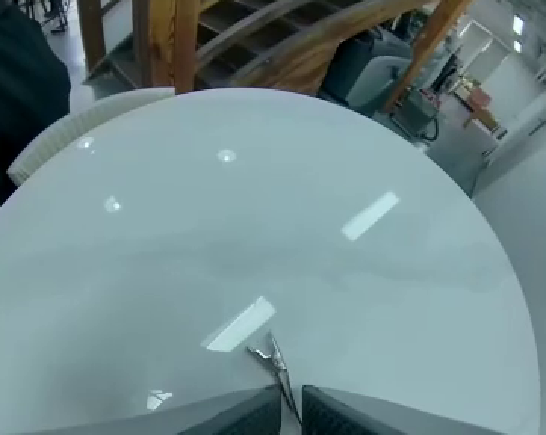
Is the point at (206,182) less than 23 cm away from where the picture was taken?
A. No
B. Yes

B. Yes

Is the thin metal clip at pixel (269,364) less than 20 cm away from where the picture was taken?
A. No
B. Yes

B. Yes

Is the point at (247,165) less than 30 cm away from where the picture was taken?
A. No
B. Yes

B. Yes

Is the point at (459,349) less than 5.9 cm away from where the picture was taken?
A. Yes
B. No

B. No

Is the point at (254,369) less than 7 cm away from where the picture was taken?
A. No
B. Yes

A. No

